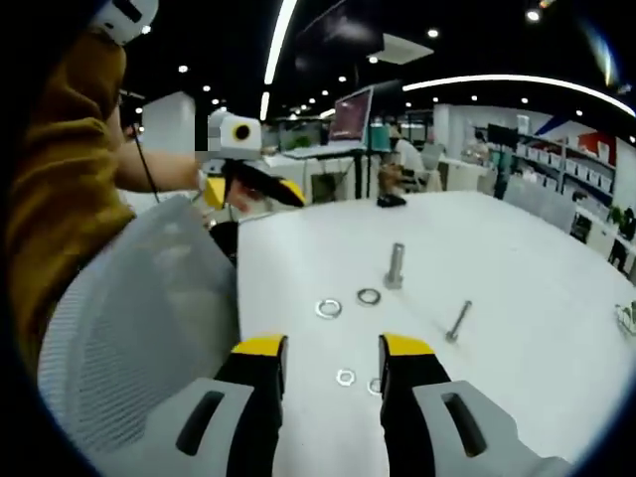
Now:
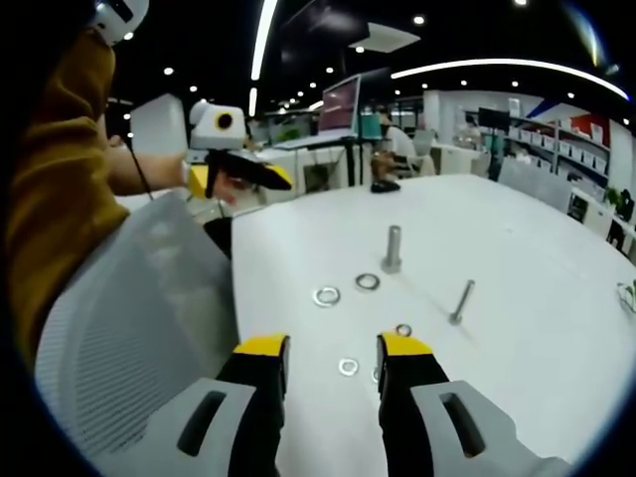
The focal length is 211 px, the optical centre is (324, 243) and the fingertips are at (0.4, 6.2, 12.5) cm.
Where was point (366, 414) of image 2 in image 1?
[362, 423]
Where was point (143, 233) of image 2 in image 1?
[149, 236]
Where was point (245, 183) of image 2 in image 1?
[259, 194]
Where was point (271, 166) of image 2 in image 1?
[285, 181]
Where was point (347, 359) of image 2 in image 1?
[345, 370]
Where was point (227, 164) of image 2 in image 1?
[242, 174]
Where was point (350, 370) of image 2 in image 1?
[347, 380]
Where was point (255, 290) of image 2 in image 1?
[259, 298]
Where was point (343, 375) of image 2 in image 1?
[340, 385]
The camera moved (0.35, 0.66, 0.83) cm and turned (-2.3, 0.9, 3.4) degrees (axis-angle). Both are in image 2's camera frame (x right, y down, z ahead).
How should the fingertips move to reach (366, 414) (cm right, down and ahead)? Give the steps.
In image 1: (362, 423)
Lens distortion: too large to triangulate
Estimated depth ~ 13.1 cm
Right of the camera ~ 3.5 cm
Down from the camera ~ 14.3 cm
Offset = (right, down, depth) - fingertips = (3.5, 14.3, 13.1) - (0.4, 6.2, 12.5) = (3.1, 8.1, 0.6) cm
Between the fingers? no
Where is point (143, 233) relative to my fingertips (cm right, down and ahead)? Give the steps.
In image 1: (149, 236)
Lens distortion: too large to triangulate
Estimated depth ~ 18.1 cm
Right of the camera ~ -21.4 cm
Down from the camera ~ -1.2 cm
Offset = (right, down, depth) - fingertips = (-21.4, -1.2, 18.1) - (0.4, 6.2, 12.5) = (-21.8, -7.4, 5.6) cm
Between the fingers? no
